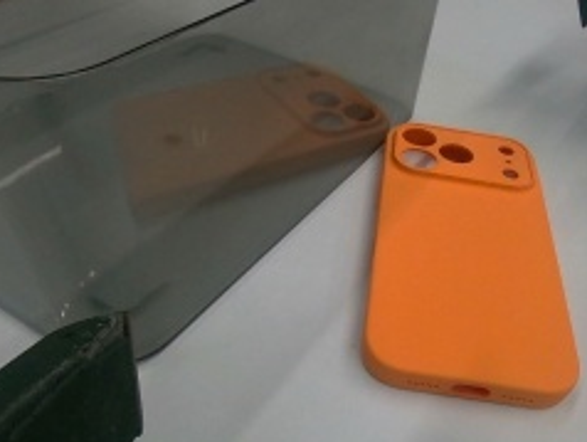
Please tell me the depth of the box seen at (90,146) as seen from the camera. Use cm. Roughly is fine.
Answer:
12 cm
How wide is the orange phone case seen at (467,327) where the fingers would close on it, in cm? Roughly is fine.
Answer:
7 cm
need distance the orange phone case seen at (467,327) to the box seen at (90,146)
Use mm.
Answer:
129 mm
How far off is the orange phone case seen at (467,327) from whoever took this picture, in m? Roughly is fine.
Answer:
0.19 m
